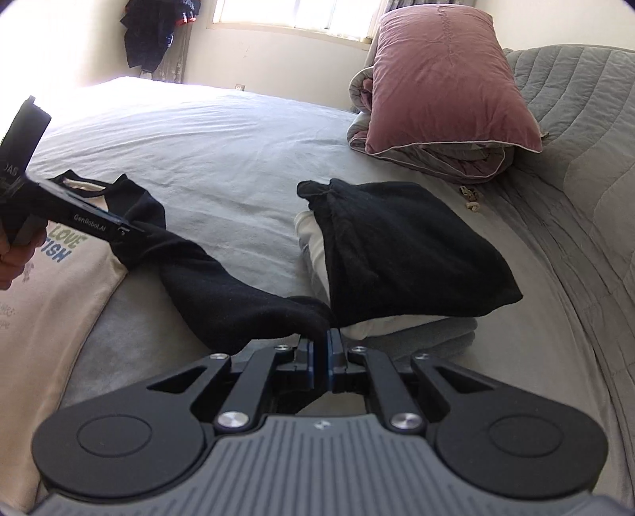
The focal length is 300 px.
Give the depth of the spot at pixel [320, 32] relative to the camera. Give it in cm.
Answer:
186.5 centimeters
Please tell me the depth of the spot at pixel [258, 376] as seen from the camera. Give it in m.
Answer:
0.077 meters
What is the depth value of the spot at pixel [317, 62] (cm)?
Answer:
198.7 centimeters
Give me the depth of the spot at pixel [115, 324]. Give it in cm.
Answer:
22.7 centimeters
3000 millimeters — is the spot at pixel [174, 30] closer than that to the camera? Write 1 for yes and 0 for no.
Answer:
1
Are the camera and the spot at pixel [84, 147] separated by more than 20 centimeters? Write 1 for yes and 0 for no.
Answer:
1
